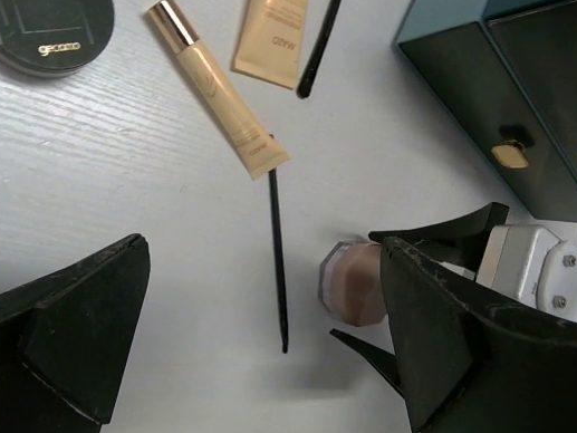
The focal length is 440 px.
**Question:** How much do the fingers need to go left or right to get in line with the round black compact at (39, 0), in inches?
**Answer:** 4.2 in left, more or less.

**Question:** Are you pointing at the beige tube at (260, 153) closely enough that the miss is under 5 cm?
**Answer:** no

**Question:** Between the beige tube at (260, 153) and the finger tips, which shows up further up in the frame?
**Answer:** In the frame, the beige tube at (260, 153) appears further up.

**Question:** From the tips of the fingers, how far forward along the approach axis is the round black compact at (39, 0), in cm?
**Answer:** Roughly 11.6 cm ahead of the tips.

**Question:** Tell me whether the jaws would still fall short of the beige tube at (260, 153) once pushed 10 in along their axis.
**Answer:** no

